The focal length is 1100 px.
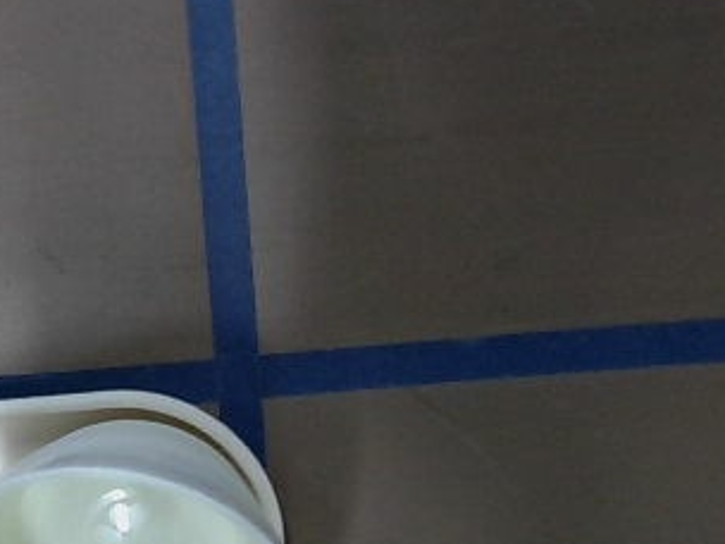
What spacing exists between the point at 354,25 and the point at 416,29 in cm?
1.3

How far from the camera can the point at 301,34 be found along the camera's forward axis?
0.774 ft

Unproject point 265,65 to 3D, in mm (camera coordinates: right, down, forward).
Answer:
(-20, -43, 236)

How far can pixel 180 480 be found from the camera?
0.603ft

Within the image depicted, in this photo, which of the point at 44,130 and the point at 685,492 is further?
the point at 685,492

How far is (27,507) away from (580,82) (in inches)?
5.91

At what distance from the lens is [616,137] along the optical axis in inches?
9.69

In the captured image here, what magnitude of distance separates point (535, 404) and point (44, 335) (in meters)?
0.110

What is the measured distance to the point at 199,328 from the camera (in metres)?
0.239

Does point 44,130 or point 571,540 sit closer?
point 44,130

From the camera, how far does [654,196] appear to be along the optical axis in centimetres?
24.9

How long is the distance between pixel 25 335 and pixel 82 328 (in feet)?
0.041

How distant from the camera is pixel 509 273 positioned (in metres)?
0.246

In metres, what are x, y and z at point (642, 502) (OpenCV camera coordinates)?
(0.064, 0.053, 0.256)

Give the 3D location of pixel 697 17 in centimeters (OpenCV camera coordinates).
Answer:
(7.0, -5.3, 24.6)

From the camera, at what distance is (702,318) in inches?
9.90

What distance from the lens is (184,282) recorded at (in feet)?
0.781

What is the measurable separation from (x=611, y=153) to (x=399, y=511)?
9.1 cm

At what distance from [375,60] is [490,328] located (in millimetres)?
63

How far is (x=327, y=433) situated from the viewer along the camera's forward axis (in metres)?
0.246
